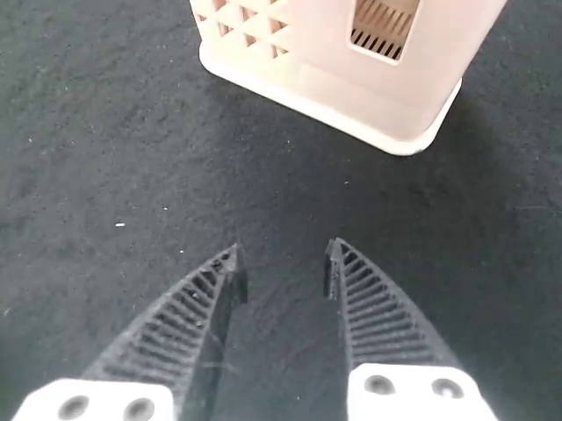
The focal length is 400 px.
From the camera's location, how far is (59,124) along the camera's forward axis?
221 millimetres

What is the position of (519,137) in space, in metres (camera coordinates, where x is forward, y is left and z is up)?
(0.203, -0.124, 0.034)

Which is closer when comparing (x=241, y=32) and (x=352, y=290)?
(x=352, y=290)

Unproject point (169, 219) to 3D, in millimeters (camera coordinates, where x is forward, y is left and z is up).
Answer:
(195, 52, -7)

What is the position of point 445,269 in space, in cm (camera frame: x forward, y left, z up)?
(17.9, -7.6, -2.9)

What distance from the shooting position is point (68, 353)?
17.4 centimetres

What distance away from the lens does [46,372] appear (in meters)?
0.17

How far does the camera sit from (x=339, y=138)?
0.681 ft

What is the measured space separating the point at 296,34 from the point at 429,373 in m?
0.14

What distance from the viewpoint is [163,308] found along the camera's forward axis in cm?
10.0

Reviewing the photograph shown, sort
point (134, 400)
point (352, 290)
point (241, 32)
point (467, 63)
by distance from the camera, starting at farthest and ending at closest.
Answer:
point (241, 32)
point (467, 63)
point (352, 290)
point (134, 400)

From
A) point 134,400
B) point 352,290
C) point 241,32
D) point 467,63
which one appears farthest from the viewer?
point 241,32

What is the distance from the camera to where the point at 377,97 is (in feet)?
0.58

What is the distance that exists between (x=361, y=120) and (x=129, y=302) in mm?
140

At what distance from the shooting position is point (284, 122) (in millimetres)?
213

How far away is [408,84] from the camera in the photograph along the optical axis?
16.1 cm

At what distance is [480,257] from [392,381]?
0.405 ft

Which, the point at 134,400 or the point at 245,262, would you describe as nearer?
the point at 134,400

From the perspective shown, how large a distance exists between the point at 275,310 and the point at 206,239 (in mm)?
47

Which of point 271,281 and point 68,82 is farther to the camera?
point 68,82

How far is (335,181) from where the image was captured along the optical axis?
198mm

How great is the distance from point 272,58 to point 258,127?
0.04 metres
